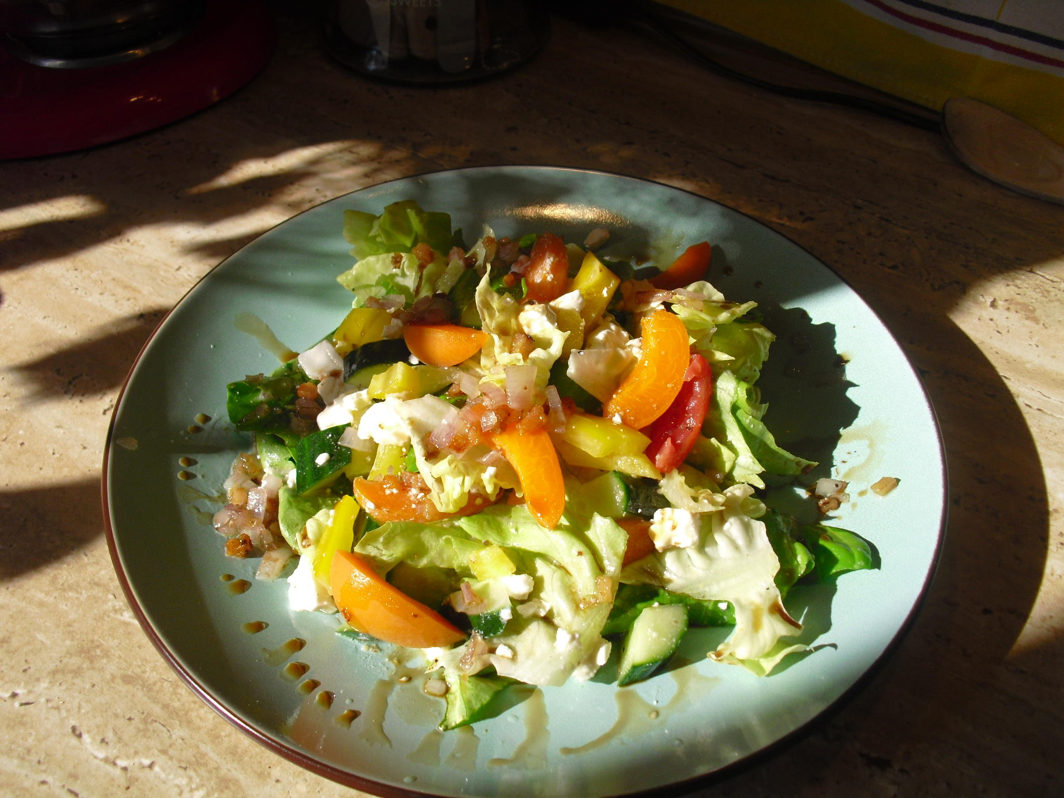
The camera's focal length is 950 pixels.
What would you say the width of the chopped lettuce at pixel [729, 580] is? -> 4.5 cm.
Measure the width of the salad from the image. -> 20.8 cm.
